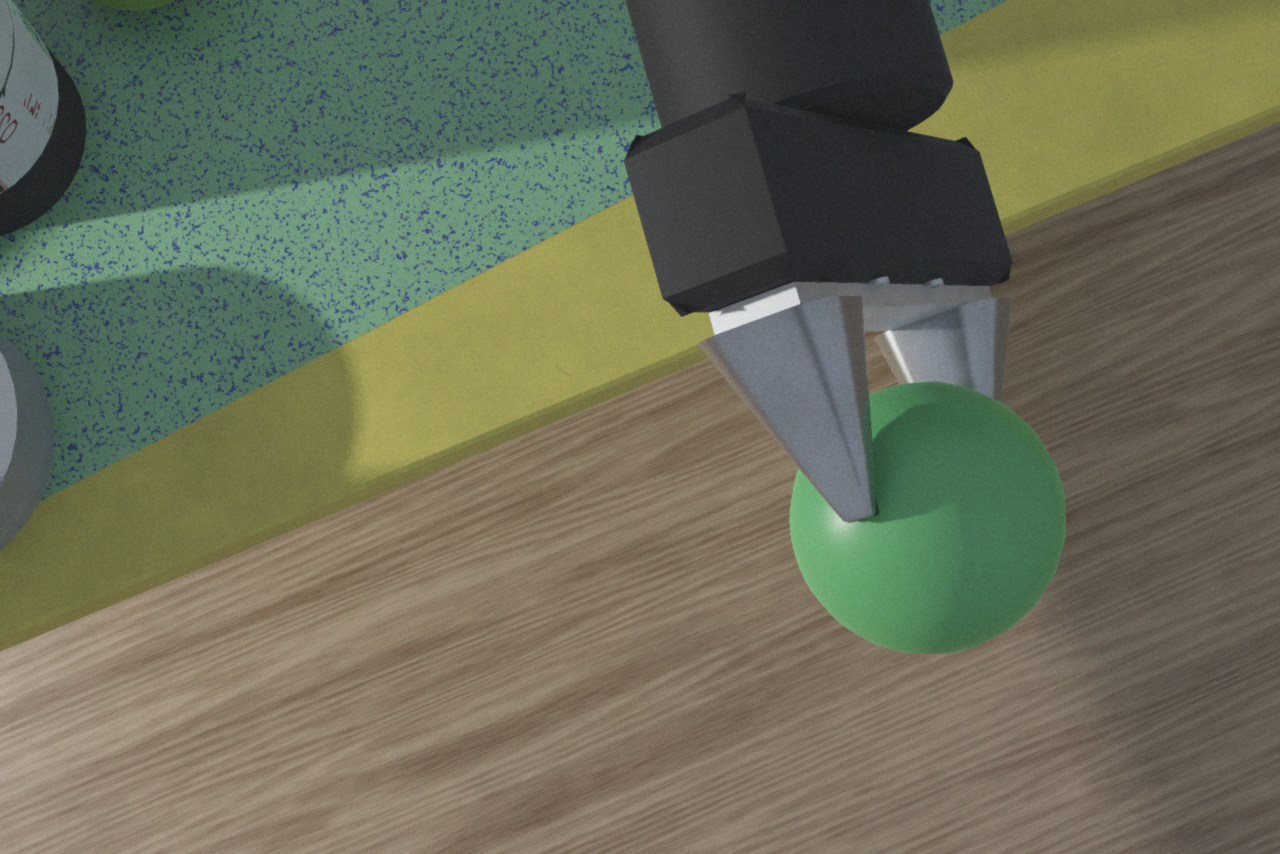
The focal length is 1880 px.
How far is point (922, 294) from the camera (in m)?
0.470
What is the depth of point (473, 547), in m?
1.388
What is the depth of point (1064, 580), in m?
1.393
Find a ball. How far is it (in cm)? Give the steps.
Location: (938, 524)
Edges: (838, 621), (1025, 422)
Size in pixels = sqrt((1025 - 838)**2 + (621 - 422)**2) = 273 px
Physical size ~ 6.5 cm
Depth = focal length * physical size / size in pixels = 1880 * 6.5 / 273 = 44.8 cm
